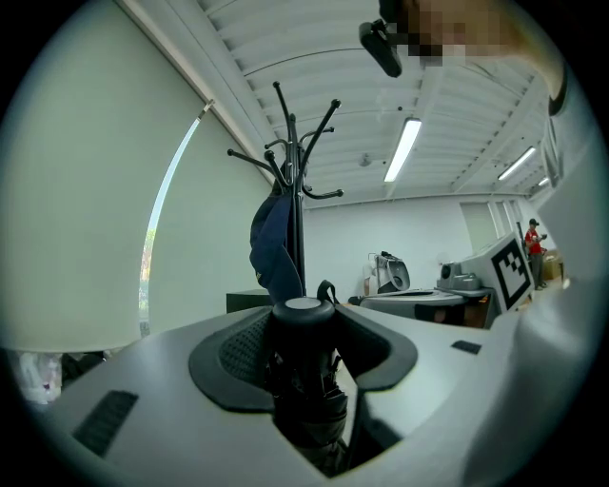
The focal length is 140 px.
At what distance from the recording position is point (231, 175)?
1283 millimetres

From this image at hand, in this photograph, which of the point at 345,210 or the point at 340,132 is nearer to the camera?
the point at 340,132

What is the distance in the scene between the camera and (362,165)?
1780mm

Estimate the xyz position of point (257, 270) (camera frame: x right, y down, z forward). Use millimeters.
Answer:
(-88, 58, 268)

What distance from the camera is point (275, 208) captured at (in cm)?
31.2

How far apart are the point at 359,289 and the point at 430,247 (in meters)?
1.876

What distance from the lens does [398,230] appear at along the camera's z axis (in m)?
2.874

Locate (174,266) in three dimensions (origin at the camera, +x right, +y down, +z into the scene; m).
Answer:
(-0.758, 0.156, 0.675)

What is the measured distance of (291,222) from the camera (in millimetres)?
324

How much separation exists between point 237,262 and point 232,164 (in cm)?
100.4

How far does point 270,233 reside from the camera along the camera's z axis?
10.92 inches

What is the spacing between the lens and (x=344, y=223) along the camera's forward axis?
326.7 centimetres

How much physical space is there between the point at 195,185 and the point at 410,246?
367.8 cm

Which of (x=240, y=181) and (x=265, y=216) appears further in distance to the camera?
(x=240, y=181)

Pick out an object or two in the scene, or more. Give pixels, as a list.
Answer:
- umbrella (304, 375)

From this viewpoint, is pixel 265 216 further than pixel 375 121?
No

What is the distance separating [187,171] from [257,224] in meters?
0.943

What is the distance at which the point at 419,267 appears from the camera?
99.91 inches
